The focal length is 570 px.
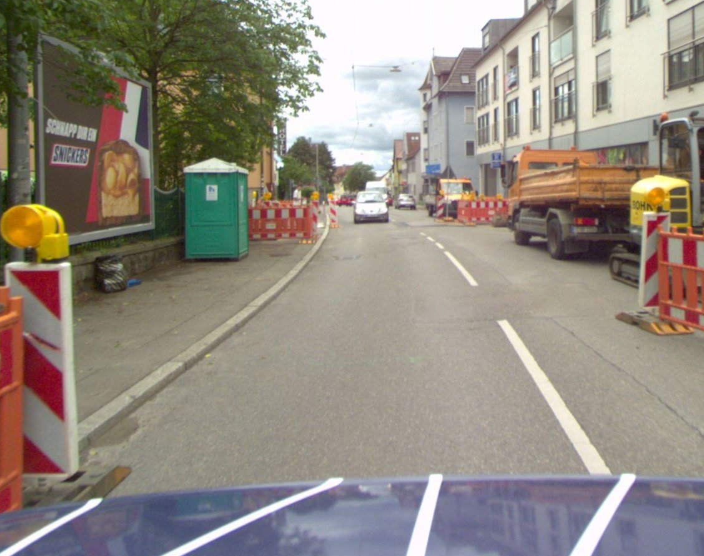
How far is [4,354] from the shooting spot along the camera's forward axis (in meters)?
2.95

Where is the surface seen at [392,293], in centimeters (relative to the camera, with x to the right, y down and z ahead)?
(71, 23, 928)

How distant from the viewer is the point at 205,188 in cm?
1239

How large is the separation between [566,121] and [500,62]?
42.1 ft

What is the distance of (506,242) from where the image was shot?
646 inches

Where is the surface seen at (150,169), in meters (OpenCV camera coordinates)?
(-3.69, -2.09, 11.21)

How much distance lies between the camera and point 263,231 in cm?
1949

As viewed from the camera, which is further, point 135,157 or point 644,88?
point 644,88

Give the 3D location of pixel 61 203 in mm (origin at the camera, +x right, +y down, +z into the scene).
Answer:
(-3804, -1055, 8250)

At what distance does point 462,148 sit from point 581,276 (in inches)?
1673

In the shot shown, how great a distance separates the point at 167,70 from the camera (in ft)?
44.4

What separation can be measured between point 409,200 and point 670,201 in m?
45.3

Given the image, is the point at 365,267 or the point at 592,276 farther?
the point at 365,267

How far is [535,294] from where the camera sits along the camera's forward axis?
8.26 meters

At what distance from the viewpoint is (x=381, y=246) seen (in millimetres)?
16462

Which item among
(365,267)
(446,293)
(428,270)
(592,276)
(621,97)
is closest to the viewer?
(446,293)

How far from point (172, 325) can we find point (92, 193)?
2938 mm

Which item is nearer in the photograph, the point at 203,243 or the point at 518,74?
the point at 203,243

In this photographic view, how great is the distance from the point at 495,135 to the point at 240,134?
25.4 meters

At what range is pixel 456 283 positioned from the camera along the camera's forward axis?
957 centimetres

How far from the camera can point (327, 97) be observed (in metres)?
14.1

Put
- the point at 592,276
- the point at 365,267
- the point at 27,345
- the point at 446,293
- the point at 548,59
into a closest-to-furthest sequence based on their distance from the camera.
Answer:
1. the point at 27,345
2. the point at 446,293
3. the point at 592,276
4. the point at 365,267
5. the point at 548,59

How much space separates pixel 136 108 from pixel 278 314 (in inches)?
200
